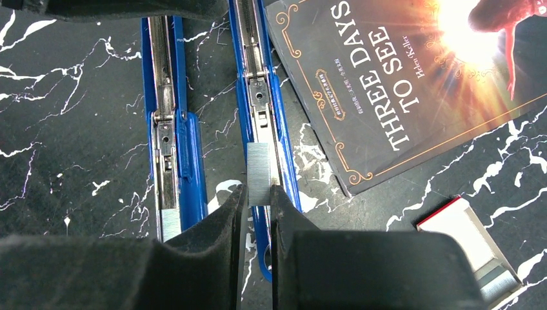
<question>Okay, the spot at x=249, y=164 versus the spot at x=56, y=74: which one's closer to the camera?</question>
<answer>the spot at x=249, y=164</answer>
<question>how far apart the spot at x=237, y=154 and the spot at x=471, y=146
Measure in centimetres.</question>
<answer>approx. 17.6 centimeters</answer>
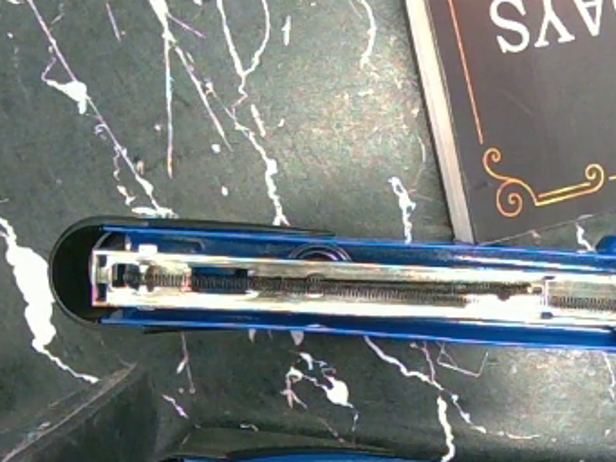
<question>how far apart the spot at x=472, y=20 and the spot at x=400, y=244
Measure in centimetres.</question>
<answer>approx. 5.6 centimeters</answer>
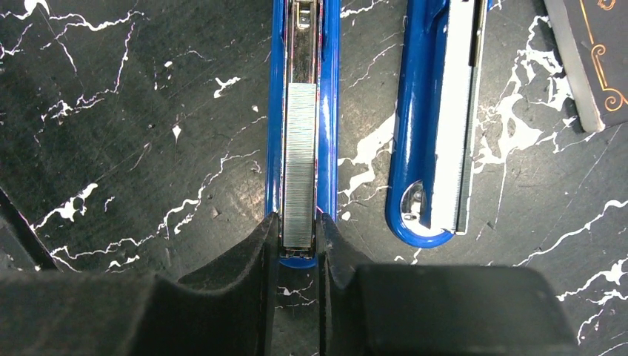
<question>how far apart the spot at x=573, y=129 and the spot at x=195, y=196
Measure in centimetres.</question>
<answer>approx. 19.7 centimeters</answer>
